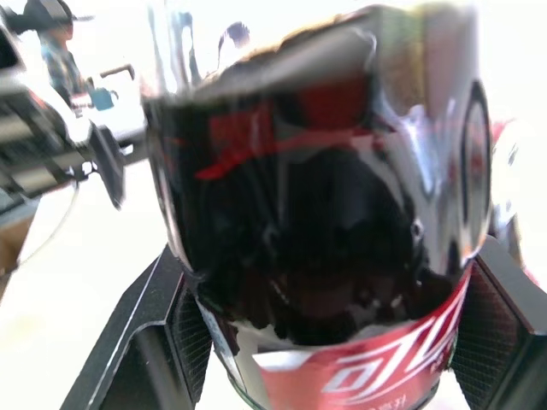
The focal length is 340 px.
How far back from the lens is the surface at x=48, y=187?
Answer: 0.178 meters
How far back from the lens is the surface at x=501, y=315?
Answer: 0.060 meters
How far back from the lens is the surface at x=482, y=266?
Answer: 0.065 meters
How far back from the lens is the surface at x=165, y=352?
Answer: 0.061 meters
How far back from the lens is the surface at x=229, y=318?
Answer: 0.059 meters
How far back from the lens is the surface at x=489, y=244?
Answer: 0.070 meters
